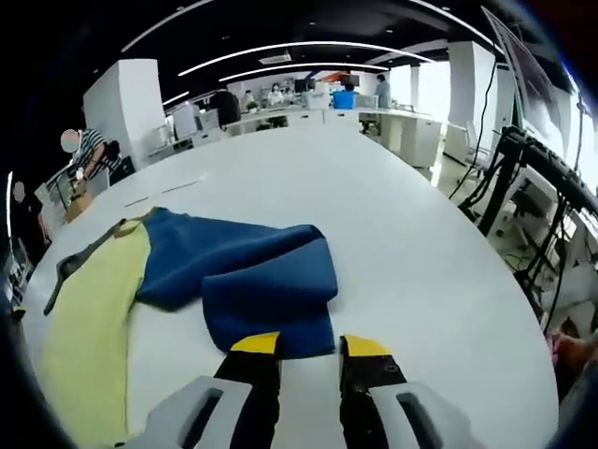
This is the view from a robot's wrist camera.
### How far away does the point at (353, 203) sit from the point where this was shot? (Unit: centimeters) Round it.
Roughly 23 cm

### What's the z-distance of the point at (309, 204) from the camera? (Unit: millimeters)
Roughly 243 mm

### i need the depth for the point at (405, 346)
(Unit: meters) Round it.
Roughly 0.10 m

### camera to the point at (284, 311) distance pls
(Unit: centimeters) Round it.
Roughly 12 cm

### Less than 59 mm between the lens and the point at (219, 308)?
No

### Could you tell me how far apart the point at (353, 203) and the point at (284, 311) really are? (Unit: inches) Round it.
Roughly 6 in

